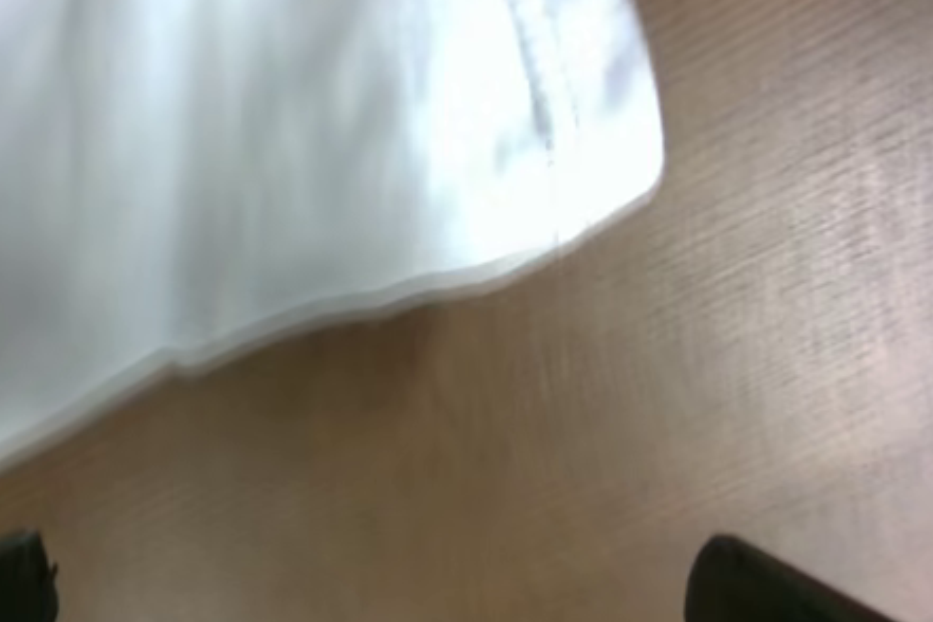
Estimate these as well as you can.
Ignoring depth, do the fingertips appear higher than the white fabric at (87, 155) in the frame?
no
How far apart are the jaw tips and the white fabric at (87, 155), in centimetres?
8.8 cm
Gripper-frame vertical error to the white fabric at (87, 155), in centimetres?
up 4.6 cm
